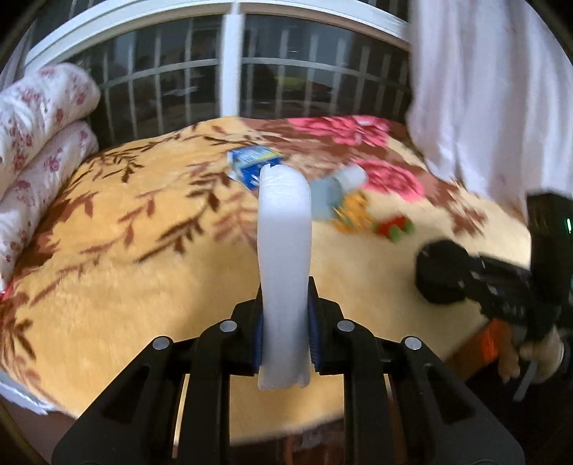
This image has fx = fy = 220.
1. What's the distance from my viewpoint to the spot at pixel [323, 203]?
Its depth is about 291 mm.
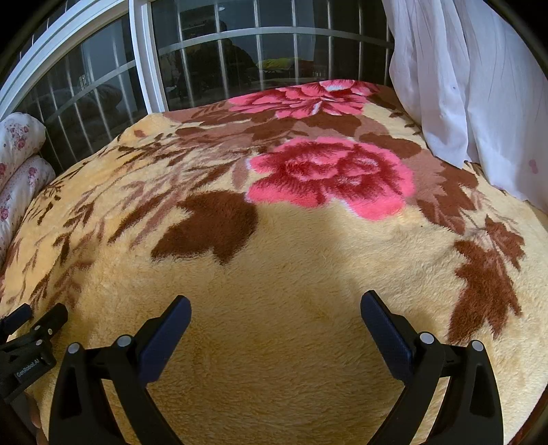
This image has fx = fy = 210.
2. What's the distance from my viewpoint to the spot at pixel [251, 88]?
Its depth is about 519 mm.
